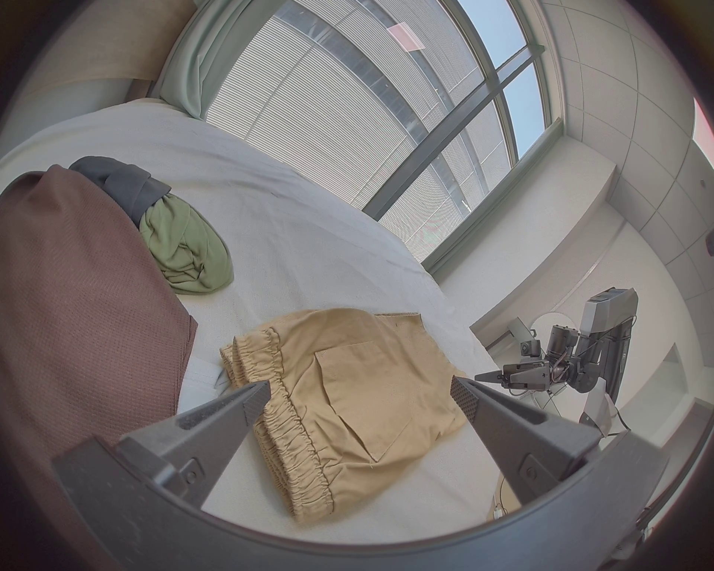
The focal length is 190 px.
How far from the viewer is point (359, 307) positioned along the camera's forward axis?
0.38 metres

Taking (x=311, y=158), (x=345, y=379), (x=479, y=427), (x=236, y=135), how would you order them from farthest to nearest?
(x=311, y=158) → (x=236, y=135) → (x=345, y=379) → (x=479, y=427)

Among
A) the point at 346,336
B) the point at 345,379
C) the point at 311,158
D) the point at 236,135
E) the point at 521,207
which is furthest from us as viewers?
the point at 521,207

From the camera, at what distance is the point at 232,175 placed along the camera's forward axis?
1.252 feet

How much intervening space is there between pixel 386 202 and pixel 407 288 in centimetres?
97.2

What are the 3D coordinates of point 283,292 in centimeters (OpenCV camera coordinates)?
(-10.4, 0.9, 26.3)

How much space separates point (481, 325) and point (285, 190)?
2.38 m

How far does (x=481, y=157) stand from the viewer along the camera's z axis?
140.8 cm

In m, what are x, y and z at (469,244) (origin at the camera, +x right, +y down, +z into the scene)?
(1.233, -0.464, 1.911)

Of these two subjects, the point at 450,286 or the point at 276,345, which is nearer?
the point at 276,345

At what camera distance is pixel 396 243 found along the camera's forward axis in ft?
4.38

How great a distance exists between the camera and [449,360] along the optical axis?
19.28 inches

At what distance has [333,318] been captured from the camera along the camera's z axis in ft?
0.74

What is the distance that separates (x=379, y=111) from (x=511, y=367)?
4.763 feet

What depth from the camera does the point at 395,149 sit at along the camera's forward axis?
1219 millimetres

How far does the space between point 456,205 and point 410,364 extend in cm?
193.9

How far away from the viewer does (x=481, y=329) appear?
216.5 cm

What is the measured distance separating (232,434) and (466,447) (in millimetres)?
424

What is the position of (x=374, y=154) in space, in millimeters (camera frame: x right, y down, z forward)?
(123, -932, 1198)

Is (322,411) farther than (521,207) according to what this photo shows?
No

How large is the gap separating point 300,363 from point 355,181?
4.652ft

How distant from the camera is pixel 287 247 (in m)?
0.35

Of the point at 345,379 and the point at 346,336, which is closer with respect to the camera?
the point at 345,379
